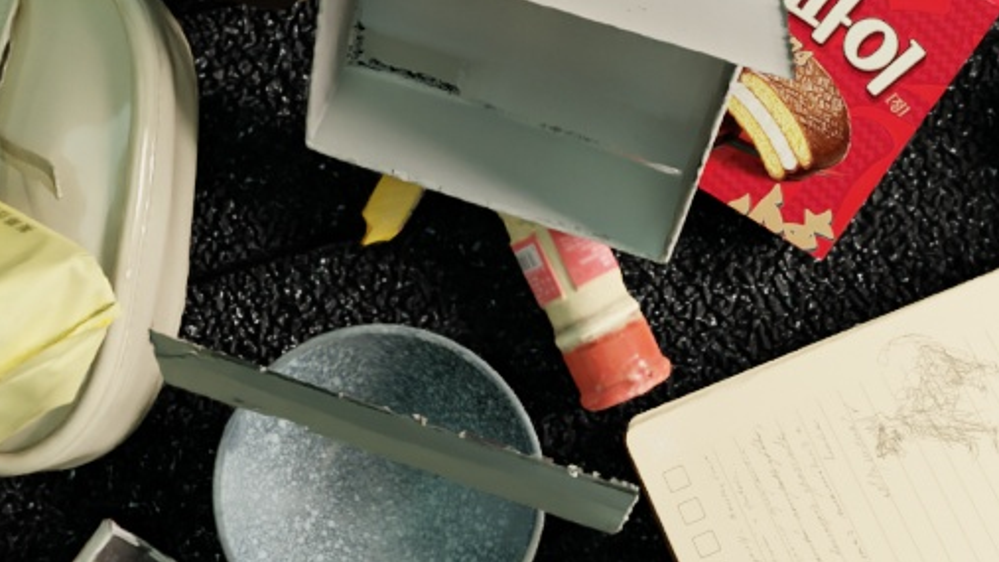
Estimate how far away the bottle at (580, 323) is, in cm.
78.2
